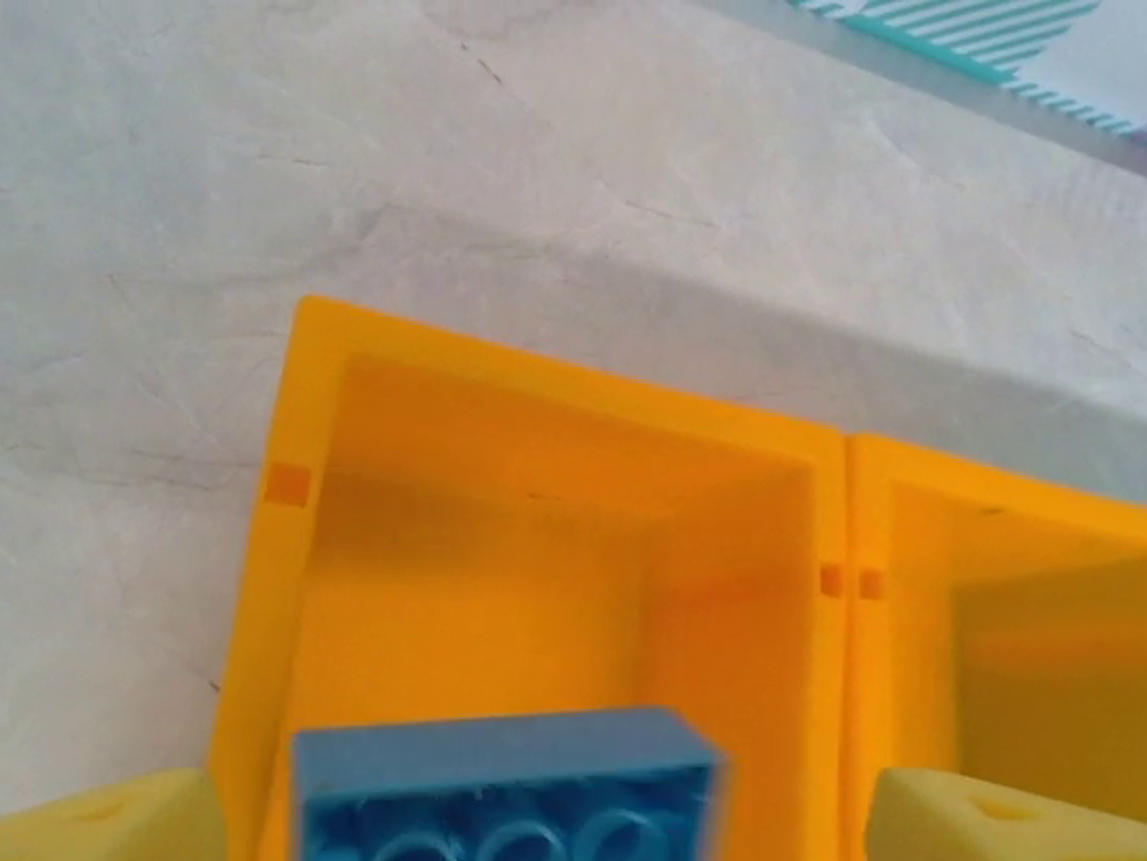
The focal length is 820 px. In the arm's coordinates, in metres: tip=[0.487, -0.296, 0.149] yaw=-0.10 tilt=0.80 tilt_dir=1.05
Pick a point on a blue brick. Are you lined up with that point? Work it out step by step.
Blue brick: pixel (470, 845)
Going straight down, the gripper lands at: (470, 793)
Error right in the picture ≈ 0.002 m
Error up in the picture ≈ -0.008 m
Picture right, in the arm's axes = (cos(yaw), sin(yaw)) = (cos(-0.10), sin(-0.10)) = (0.995, -0.100)
Picture up, in the arm's axes = (-sin(yaw), cos(yaw)) = (0.100, 0.995)
Move = error right · picture right + error up · picture up = 0.002 · (0.995, -0.100) + (-0.008) · (0.100, 0.995) = (0.001, -0.008) m
New position = tip + move = (0.487, -0.296) + (0.001, -0.008) = (0.488, -0.304) m
Length of the move = √(0.001² + (-0.008)²) = 0.008 m
Lined up (within 0.02 m)? 0.008 < 0.02, so yes
